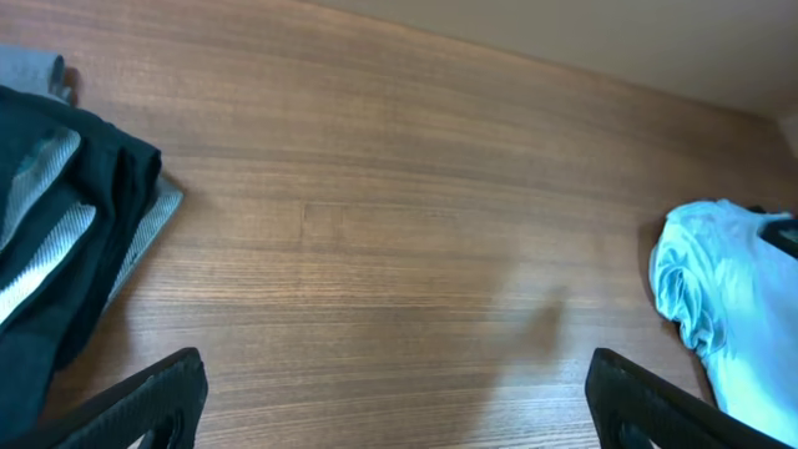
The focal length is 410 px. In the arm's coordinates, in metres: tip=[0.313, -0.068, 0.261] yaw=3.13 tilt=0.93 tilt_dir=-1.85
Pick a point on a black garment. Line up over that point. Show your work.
Black garment: at (112, 170)
Spot straight below the gripper: (288, 396)
Error right in the image ≈ -0.142 m
Error up in the image ≈ 0.137 m
Image right, in the arm's axes = (cos(yaw), sin(yaw)) = (cos(3.13), sin(3.13)) = (-1.000, 0.012)
Image up, in the arm's axes = (-sin(yaw), cos(yaw)) = (-0.012, -1.000)
Move = error right × image right + error up × image up = -0.142 × (-1.000, 0.012) + 0.137 × (-0.012, -1.000) = (0.140, -0.139) m
Target = tip + move = (0.313, -0.068) + (0.140, -0.139) = (0.453, -0.207) m
Distance to move = √(0.140² + (-0.139)²) = 0.197 m
Already lined up (within 0.02 m)? 0.197 ≥ 0.02, so no
